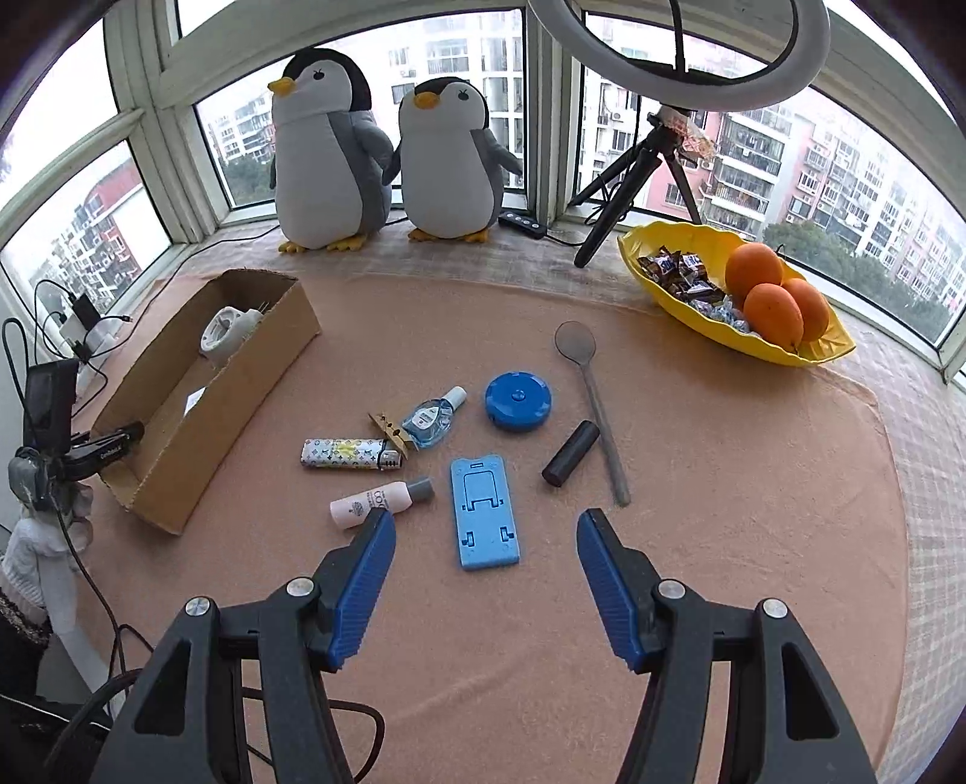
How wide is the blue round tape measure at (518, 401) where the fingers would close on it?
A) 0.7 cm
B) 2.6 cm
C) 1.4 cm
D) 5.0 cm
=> D
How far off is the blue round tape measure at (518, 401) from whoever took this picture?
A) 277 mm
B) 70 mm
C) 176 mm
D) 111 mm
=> A
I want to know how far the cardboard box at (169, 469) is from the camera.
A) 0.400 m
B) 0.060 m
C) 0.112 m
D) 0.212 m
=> D
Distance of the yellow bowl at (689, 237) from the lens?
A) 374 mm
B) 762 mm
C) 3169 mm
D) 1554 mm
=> A
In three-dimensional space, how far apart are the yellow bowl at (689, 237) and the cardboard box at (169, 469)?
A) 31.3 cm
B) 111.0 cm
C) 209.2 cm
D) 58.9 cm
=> D
